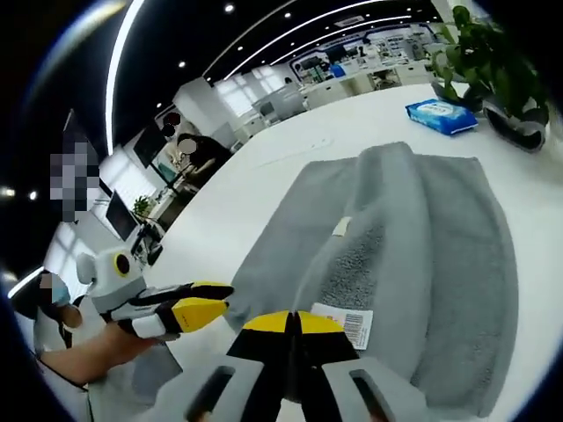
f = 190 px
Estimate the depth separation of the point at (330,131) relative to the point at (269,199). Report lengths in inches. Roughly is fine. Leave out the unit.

5

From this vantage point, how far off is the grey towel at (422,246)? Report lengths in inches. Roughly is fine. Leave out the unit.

6

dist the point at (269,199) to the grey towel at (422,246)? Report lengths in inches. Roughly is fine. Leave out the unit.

12

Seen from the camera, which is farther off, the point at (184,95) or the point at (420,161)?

point at (184,95)

